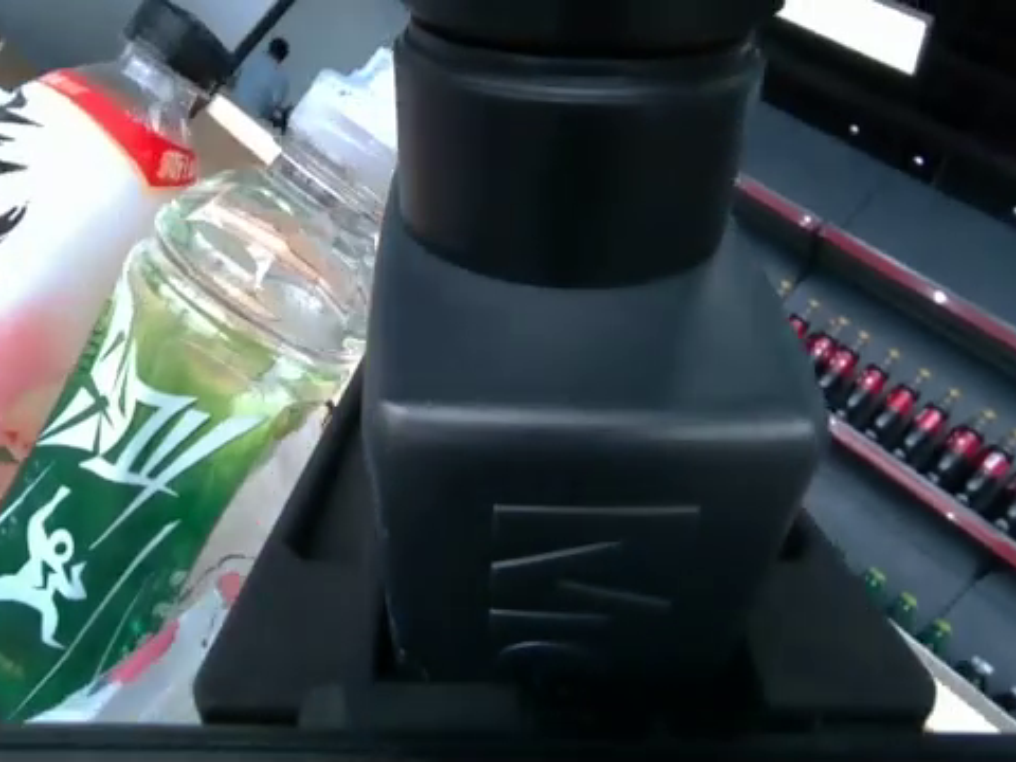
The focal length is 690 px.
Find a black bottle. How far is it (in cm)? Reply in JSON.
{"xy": [887, 424], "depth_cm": 193.6}
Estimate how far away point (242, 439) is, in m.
0.191
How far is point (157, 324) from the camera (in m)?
0.177
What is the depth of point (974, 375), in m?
1.898
